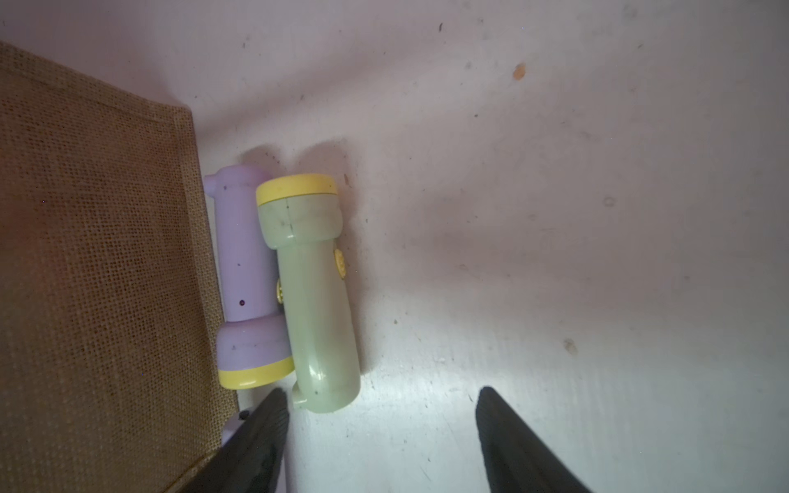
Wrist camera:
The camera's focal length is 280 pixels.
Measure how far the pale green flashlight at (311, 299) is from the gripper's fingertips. 7.2 cm
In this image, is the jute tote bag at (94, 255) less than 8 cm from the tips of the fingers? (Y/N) N
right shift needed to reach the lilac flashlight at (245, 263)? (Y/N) N
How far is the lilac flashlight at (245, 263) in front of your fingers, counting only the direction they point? 7.5 cm
